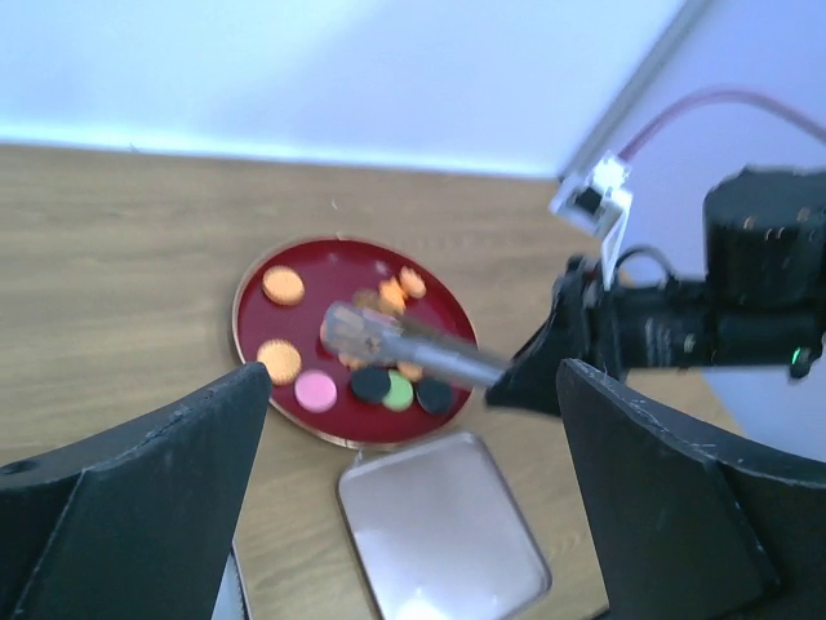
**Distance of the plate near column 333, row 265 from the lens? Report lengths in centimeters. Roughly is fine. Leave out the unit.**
67

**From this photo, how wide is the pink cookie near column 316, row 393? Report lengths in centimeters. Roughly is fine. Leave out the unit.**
4

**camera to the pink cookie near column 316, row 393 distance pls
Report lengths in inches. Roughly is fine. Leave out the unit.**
21

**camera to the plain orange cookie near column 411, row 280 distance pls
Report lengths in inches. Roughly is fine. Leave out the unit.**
27

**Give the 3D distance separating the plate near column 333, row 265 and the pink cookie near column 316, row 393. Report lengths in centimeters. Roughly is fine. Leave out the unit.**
20

